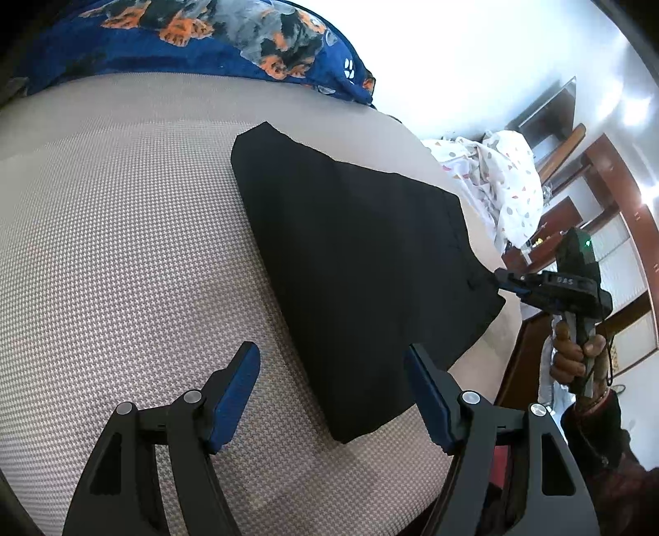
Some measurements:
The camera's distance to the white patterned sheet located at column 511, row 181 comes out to 81.3 centimetres.
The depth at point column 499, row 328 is 34.6 centimetres.
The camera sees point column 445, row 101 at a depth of 72.2 centimetres.
